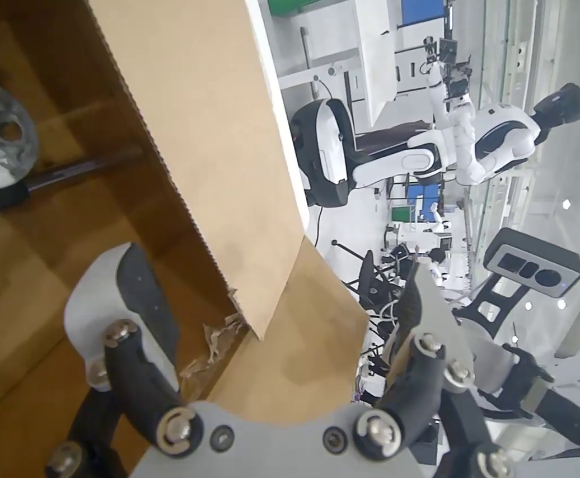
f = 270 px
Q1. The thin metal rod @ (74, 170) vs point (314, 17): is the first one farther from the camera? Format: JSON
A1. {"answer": false}

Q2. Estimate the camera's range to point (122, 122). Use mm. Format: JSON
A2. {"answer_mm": 243}

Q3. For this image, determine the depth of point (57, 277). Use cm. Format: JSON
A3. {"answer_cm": 20.0}

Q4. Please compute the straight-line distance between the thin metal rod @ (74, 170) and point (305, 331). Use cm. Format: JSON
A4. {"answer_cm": 22.9}

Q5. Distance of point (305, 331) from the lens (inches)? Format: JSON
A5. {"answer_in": 8.7}

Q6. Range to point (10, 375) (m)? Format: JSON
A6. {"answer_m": 0.170}

